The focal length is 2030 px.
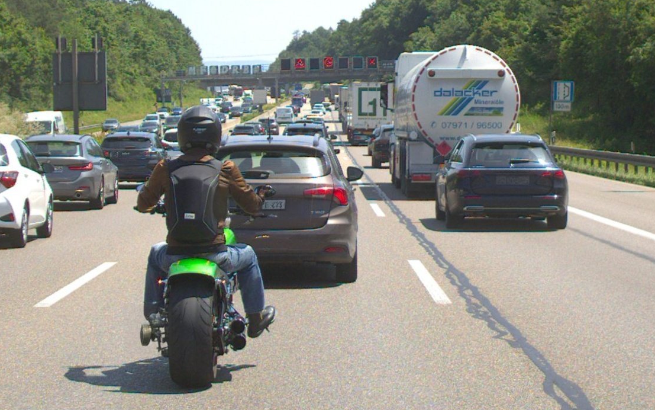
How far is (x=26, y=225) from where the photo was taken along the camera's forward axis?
2566cm

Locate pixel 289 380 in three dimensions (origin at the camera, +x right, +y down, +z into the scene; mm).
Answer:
(-234, 1065, 12480)

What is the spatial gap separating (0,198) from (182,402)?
14644mm

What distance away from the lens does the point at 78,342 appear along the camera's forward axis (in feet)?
48.3

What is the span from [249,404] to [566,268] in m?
11.4

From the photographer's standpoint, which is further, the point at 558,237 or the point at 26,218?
the point at 558,237

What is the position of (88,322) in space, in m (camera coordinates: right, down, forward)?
(-1.91, 0.93, 16.24)

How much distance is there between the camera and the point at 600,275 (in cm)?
2162

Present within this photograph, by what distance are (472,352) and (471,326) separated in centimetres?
183

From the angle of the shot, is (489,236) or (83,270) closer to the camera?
(83,270)

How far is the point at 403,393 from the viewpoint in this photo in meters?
11.8

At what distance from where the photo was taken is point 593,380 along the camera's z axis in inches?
494

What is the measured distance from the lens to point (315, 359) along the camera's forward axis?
44.6 feet

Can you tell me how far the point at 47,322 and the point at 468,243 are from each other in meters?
11.8

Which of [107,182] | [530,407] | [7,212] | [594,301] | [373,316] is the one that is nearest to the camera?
[530,407]

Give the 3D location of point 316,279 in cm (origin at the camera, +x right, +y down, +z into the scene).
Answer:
(-11, 75, 2058)

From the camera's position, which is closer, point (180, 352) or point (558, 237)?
point (180, 352)

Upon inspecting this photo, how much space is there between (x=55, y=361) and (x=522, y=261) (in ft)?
36.8

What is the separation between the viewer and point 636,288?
1965 cm

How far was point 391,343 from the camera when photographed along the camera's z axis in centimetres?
1467

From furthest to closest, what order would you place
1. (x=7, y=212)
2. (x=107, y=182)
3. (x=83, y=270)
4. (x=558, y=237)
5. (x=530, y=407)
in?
(x=107, y=182) > (x=558, y=237) > (x=7, y=212) > (x=83, y=270) > (x=530, y=407)

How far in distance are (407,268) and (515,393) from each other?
10685mm

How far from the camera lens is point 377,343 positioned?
578 inches
